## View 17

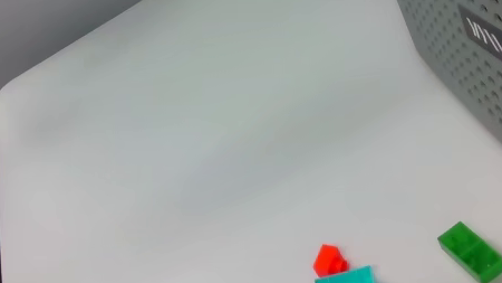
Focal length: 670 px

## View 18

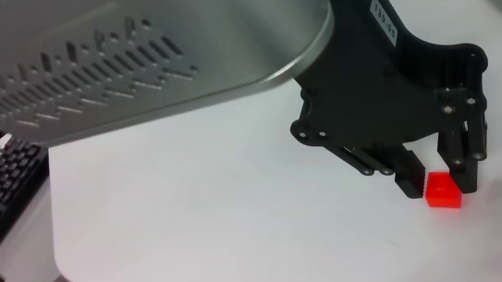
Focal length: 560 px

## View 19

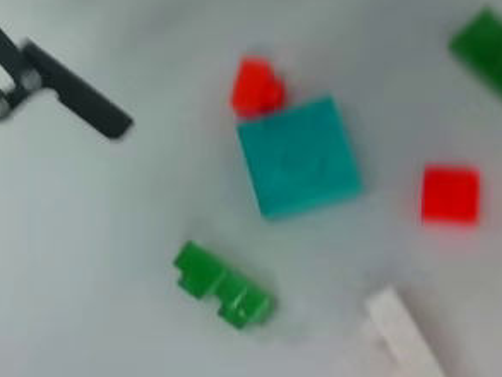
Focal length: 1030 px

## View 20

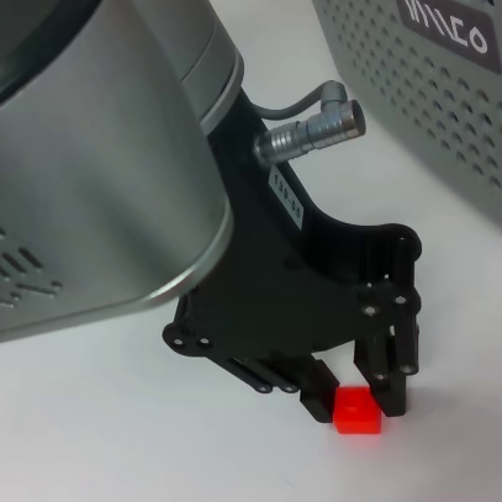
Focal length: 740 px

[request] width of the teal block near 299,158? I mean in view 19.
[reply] ~3.2 cm.
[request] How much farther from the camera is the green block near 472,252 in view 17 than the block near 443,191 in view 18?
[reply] 6.1 cm.
